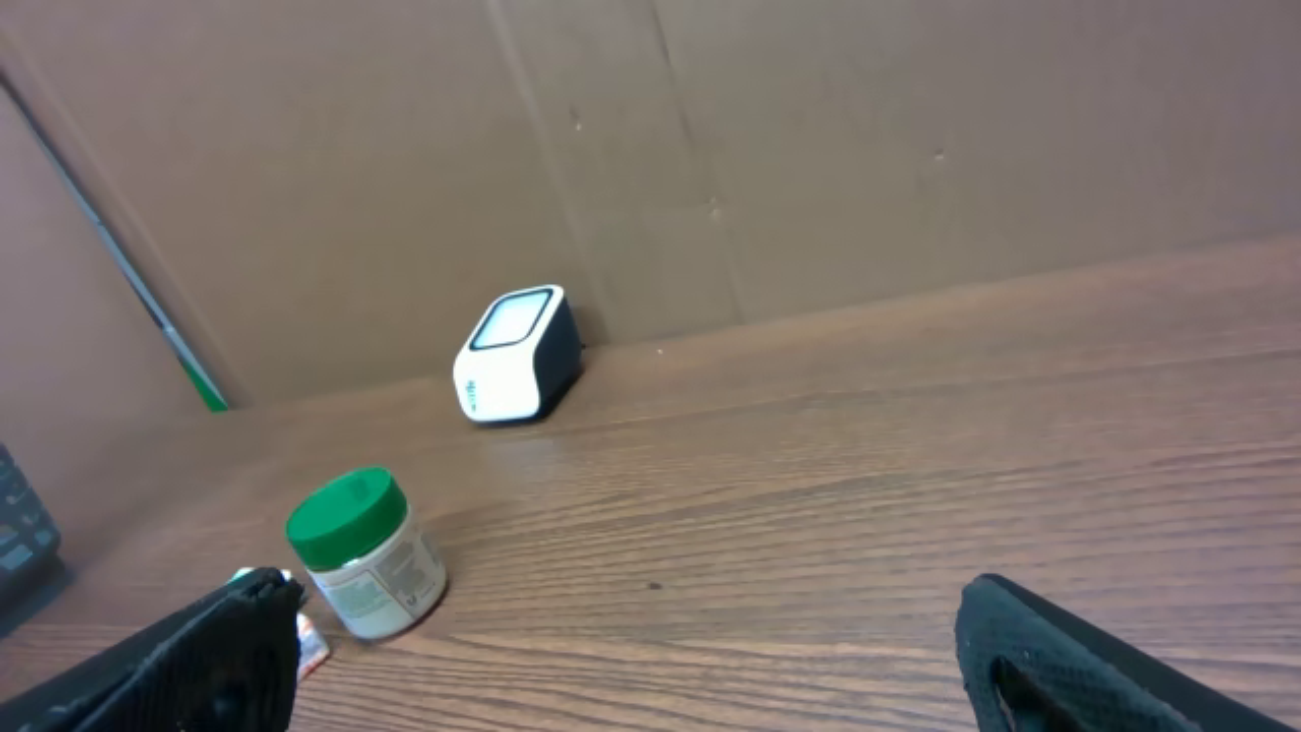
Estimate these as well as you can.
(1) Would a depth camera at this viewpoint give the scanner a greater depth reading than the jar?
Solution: yes
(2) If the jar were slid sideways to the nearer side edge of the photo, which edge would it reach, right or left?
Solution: left
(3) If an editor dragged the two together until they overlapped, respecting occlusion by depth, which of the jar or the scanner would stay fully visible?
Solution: the jar
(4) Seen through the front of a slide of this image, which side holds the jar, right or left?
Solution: left
